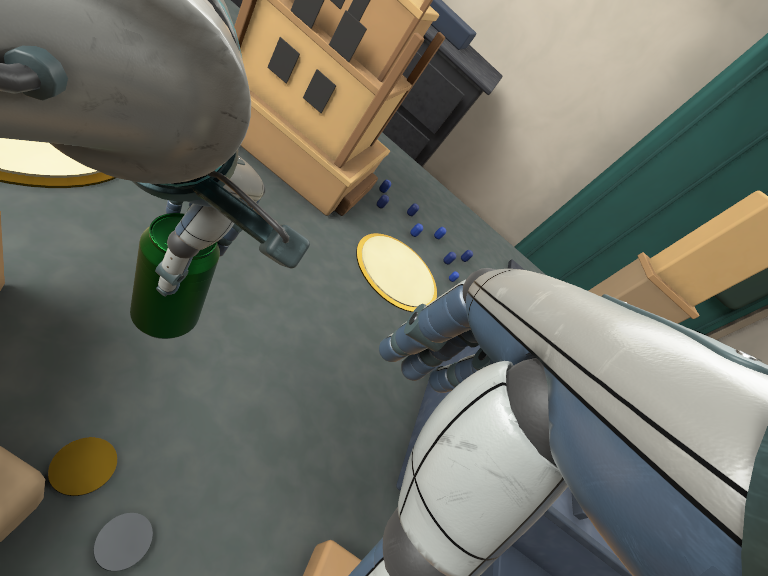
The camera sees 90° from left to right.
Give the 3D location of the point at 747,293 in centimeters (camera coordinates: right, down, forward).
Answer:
(251.7, 3.8, 267.7)

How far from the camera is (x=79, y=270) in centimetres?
63.6

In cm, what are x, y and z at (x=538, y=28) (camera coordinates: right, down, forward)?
(108.1, -181.5, 270.5)

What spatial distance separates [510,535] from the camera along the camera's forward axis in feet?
0.258

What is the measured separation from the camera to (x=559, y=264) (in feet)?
10.590

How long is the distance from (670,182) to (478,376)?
10.916 ft

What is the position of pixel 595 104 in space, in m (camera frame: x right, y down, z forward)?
(1.550, -1.344, 2.833)

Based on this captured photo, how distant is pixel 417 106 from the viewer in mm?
2176

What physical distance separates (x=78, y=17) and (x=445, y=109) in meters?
2.262

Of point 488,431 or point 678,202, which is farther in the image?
point 678,202

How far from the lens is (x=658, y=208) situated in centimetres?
276.1

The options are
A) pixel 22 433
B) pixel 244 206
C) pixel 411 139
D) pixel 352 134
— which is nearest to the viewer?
pixel 244 206

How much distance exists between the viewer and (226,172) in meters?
0.225

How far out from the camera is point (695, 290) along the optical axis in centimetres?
101.3

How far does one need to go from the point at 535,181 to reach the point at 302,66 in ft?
9.049

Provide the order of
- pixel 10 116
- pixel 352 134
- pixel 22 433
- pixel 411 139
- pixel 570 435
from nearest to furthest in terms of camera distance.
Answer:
pixel 570 435, pixel 10 116, pixel 22 433, pixel 352 134, pixel 411 139

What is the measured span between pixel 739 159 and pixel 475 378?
11.171 feet

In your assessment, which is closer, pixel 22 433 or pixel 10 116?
pixel 10 116

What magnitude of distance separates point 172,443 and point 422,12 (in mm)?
958

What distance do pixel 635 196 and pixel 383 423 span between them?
9.331 ft

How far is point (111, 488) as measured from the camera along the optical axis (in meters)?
0.499

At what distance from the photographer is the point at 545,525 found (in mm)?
640

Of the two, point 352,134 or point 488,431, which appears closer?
point 488,431
